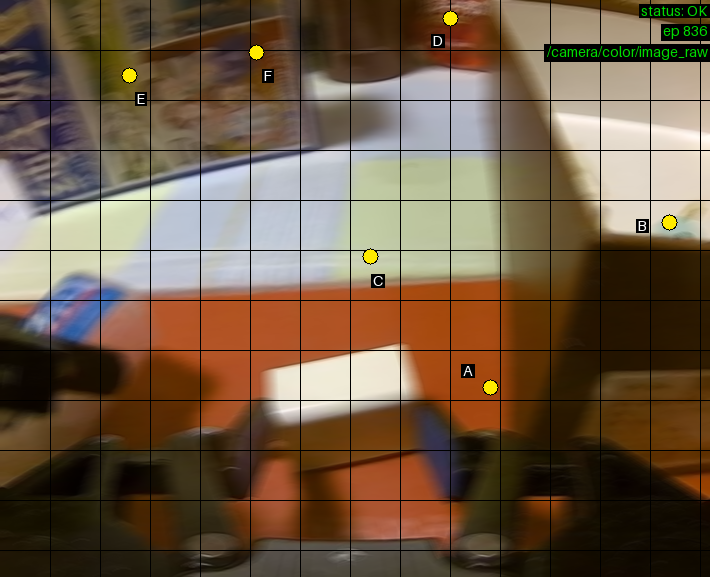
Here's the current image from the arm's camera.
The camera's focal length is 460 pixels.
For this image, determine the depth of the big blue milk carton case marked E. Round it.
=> Roughly 29 centimeters.
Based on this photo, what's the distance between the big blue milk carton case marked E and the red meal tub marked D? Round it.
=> Roughly 35 centimeters.
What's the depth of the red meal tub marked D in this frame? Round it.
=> Roughly 46 centimeters.
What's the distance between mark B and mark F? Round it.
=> Roughly 29 centimeters.
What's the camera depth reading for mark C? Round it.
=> Roughly 27 centimeters.
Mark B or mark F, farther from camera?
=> Mark F.
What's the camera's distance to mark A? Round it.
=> Roughly 20 centimeters.
